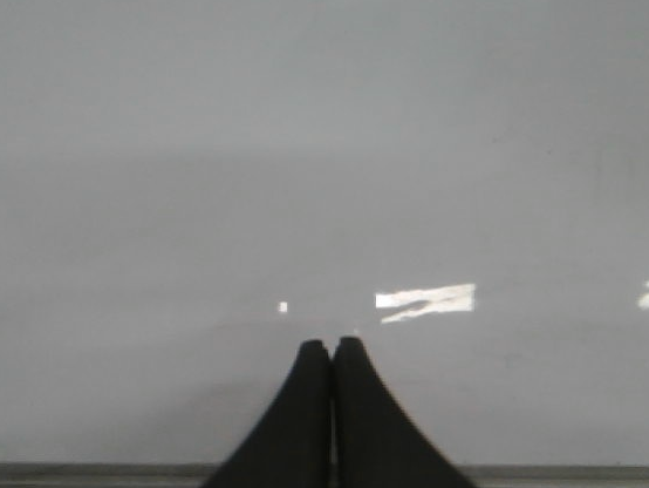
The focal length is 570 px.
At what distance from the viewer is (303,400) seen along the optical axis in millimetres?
89

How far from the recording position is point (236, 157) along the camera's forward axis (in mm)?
152

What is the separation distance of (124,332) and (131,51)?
74mm

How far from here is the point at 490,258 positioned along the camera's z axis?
0.150m

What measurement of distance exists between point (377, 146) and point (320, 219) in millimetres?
25

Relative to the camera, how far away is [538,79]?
15.0 centimetres

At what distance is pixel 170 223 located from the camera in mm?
152

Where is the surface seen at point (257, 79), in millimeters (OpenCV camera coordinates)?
(-18, -44, 151)

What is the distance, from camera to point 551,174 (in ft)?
0.493

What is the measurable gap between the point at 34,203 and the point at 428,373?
4.41 inches

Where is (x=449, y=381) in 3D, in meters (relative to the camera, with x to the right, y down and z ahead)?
(0.032, 0.036, 0.150)

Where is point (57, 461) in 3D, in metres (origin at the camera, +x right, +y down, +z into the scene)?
(-0.068, 0.055, 0.151)

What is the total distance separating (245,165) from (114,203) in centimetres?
3.6

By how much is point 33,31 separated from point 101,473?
11.6 centimetres

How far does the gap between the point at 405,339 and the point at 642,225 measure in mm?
68

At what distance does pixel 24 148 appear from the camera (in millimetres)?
152

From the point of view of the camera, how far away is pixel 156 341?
15.2 centimetres

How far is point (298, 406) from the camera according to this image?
8.8 cm
